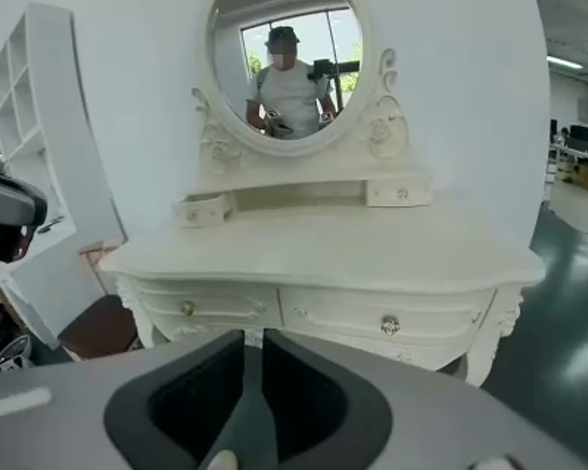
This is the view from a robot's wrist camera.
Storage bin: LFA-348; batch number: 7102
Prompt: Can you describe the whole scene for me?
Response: An off-white vanity with carved decoration and several drawers stands against a pale wall, and its mirror reflects a person in a hat and a light T-shirt. A black gripper fills the bottom of the view. There are white shelves and a brown-seated chair to the left, and a dark, shiny floor to the right.

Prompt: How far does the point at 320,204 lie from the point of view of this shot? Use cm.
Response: roughly 65.9 cm

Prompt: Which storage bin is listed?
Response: The storage bin listed is LFA-348.

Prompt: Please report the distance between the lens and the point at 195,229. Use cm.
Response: roughly 59.4 cm

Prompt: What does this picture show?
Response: A black gripper points toward an ornate cream-coloured vanity against a pale wall, with a person reflected in its mirror.

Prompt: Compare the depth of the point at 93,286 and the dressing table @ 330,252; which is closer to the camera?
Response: the dressing table @ 330,252

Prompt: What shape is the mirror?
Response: The mirror is oval.

